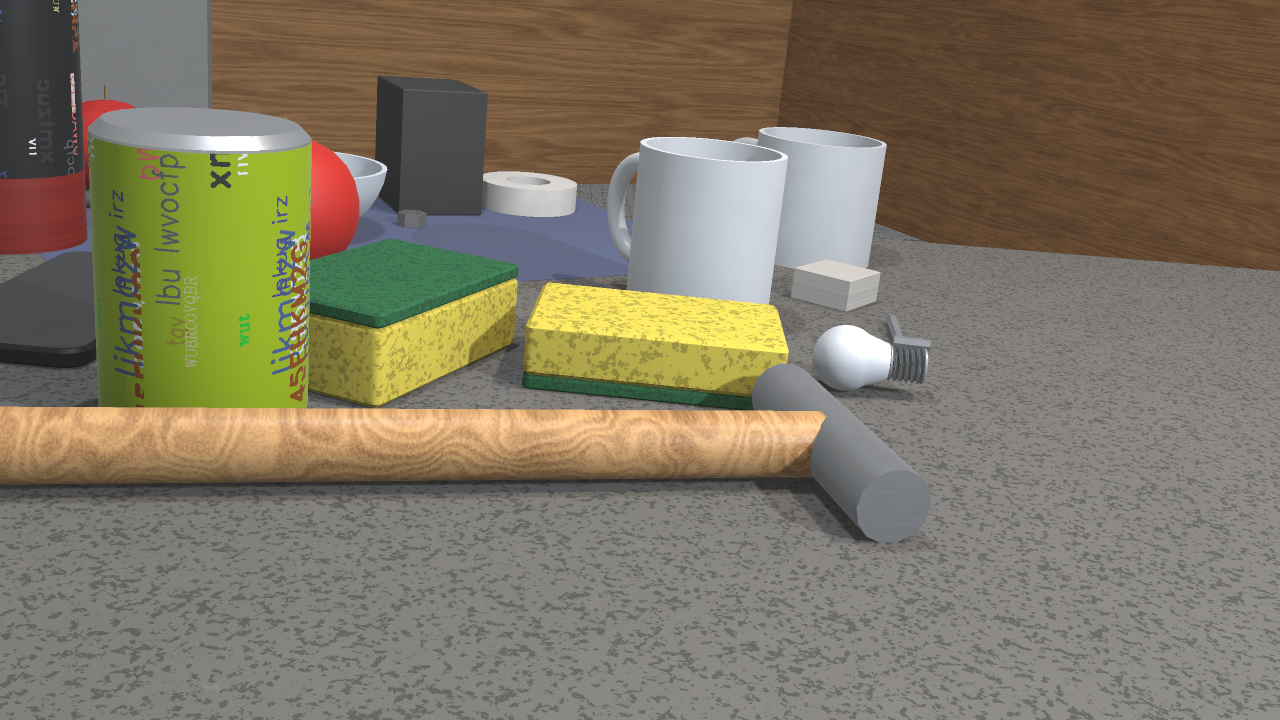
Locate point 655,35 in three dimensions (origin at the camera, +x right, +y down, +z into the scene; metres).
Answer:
(0.056, -1.170, 4.492)

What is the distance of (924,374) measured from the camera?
560 millimetres

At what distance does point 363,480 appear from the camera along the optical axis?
41.8 centimetres

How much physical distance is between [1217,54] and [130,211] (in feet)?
10.595

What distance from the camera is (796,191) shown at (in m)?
0.784

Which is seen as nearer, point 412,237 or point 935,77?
point 412,237

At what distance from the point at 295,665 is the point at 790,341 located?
0.372m

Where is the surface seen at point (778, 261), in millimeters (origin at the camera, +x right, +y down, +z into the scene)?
(89, -63, 801)

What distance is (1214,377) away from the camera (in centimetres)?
64.9

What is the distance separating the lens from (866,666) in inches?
13.48

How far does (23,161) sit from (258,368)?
296mm

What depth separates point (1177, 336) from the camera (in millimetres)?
724

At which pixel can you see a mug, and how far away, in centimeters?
[825, 194], 78.0 centimeters

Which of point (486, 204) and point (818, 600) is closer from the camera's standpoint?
point (818, 600)

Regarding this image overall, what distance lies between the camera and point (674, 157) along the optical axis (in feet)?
1.993

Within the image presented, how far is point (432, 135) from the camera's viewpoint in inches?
32.58

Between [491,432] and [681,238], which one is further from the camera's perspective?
[681,238]

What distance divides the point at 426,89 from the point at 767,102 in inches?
161.72
